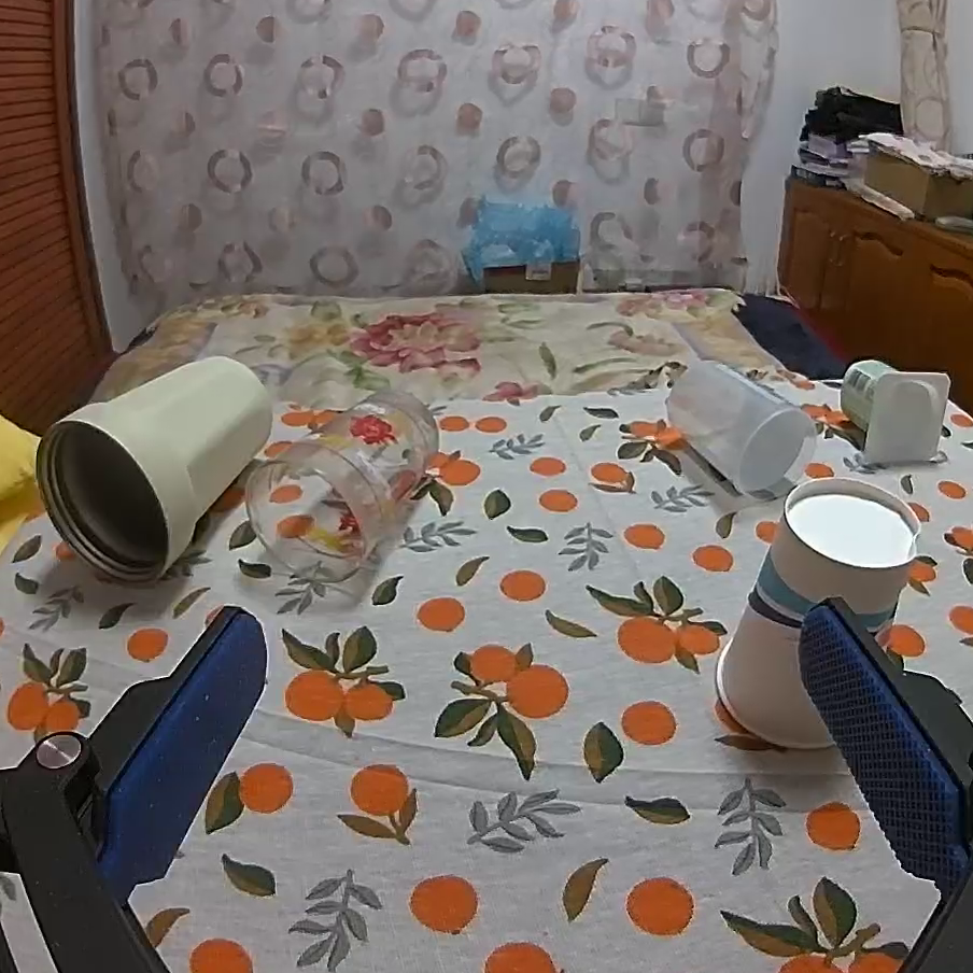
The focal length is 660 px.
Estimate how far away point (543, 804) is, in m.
0.203
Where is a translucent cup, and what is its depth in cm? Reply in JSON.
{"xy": [339, 464], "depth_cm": 28.8}
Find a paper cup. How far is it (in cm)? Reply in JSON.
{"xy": [847, 537], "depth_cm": 20.1}
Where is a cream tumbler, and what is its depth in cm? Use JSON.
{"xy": [178, 421], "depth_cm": 29.9}
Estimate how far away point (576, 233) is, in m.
2.032
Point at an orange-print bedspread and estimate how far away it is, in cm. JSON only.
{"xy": [489, 829], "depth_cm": 19.3}
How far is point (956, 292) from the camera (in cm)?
142.5
